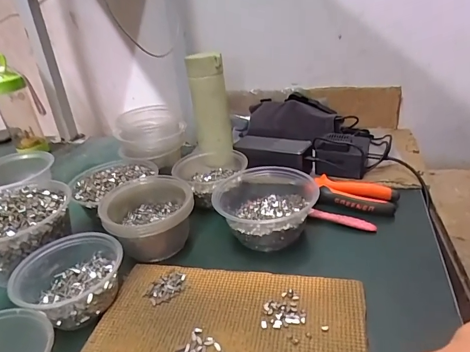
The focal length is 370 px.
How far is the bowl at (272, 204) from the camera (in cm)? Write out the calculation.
Opposite edges: (211, 198), (318, 197)
Actual size ≈ 14.9 cm
Size in the image = √((318 - 211)² + (198 - 197)²) = 107 px
Depth = focal length · actual size / size in the image = 370 · 14.9 / 107 = 51.5 cm
